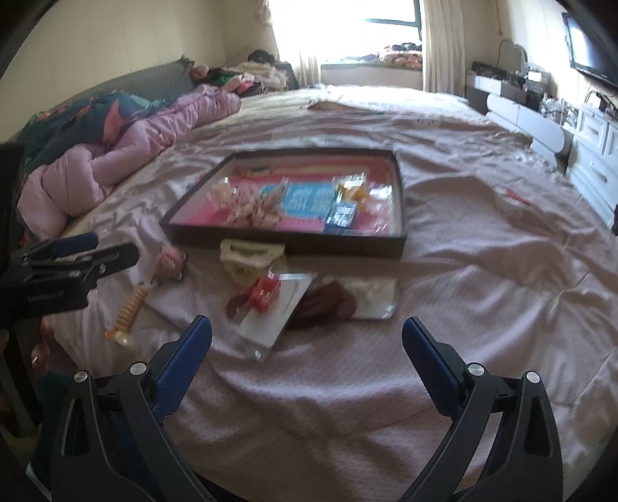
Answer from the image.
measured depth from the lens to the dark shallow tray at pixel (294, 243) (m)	0.234
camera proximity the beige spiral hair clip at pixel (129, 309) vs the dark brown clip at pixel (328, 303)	dark brown clip
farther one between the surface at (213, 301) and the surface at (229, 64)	surface at (229, 64)
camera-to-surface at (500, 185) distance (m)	0.295
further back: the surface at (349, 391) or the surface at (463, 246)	surface at (463, 246)
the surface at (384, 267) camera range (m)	0.216
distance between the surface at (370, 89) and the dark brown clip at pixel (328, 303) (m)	1.577
